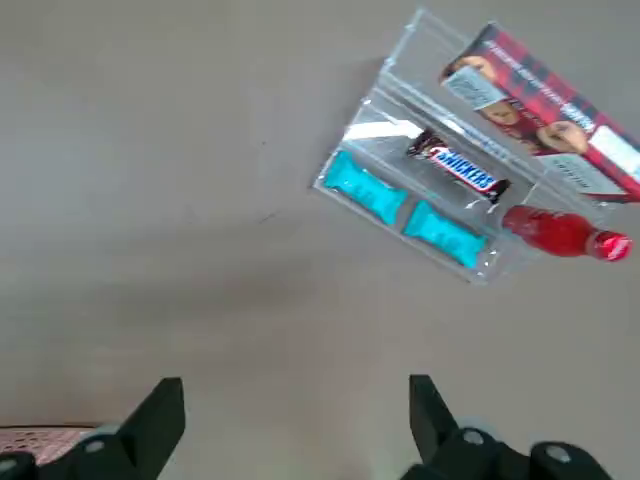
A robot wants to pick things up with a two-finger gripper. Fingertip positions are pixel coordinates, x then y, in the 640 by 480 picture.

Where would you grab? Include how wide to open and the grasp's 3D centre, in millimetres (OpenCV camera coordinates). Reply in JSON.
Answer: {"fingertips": [[352, 206], [376, 170]], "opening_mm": 67, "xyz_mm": [67, -82, 598]}

